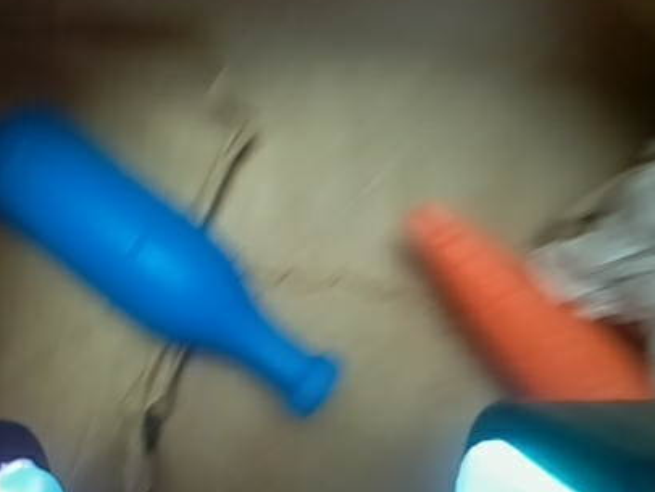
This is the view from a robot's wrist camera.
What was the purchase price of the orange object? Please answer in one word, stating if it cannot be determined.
Unknown
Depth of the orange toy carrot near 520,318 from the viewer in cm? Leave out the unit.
15.1
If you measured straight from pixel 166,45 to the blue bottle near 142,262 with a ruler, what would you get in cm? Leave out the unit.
7.9
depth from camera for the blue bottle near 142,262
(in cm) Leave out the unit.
13.2
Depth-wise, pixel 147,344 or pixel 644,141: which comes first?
pixel 147,344
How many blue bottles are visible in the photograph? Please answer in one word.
One
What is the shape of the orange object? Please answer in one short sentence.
The orange object is elongated and tapers towards a rounded tip.
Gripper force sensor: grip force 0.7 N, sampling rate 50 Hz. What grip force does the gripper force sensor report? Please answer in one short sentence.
The sensor reports a grip force of 0.7 N.
